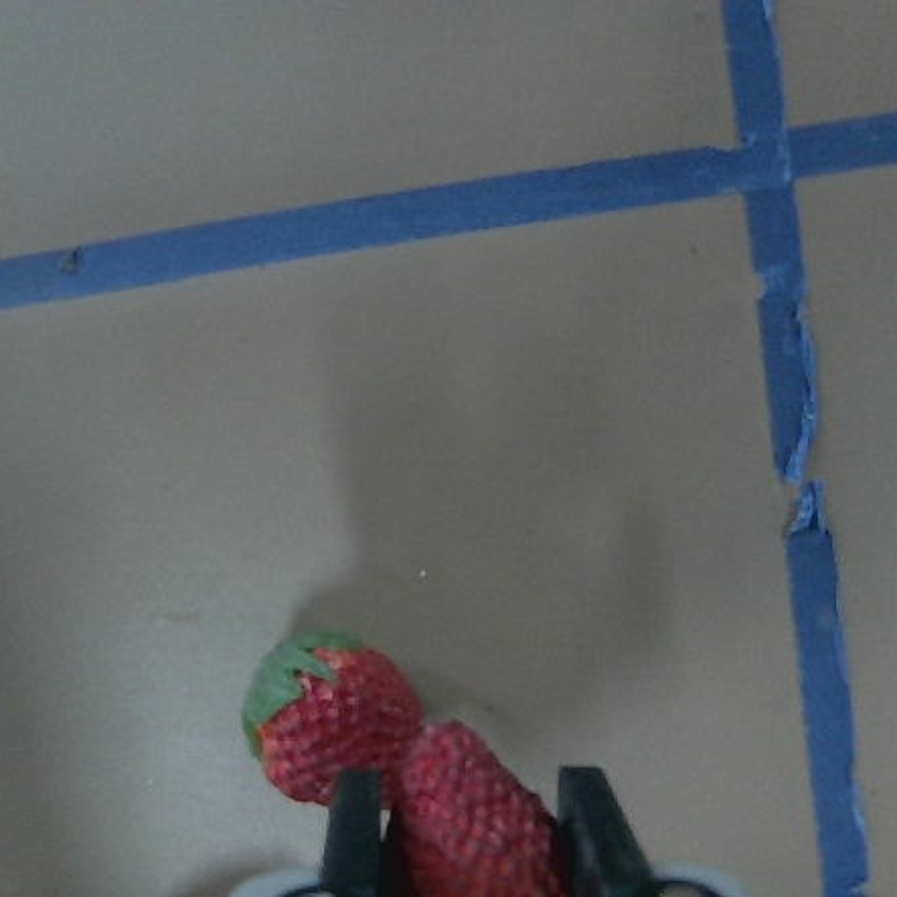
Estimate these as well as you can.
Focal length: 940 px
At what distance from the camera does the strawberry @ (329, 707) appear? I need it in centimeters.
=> 16.5 centimetres.
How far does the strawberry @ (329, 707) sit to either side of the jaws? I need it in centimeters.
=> 2.4 centimetres left.
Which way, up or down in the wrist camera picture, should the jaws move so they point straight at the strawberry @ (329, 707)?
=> Up.
